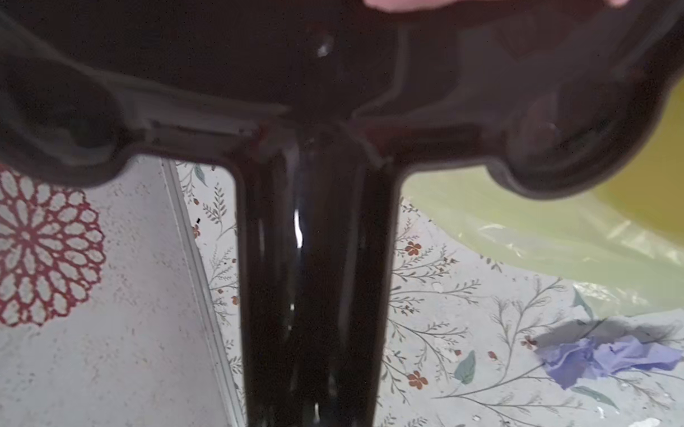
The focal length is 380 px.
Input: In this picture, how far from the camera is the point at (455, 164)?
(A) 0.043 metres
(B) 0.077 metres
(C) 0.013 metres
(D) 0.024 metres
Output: B
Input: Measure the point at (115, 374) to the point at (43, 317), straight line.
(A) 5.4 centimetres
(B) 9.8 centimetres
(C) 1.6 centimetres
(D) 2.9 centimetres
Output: B
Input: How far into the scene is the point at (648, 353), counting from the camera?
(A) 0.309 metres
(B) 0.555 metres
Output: A
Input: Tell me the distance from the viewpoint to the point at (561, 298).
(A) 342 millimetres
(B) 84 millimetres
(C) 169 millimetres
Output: A
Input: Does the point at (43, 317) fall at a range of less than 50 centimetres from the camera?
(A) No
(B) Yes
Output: B
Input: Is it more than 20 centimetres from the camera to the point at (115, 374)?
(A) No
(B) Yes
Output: B
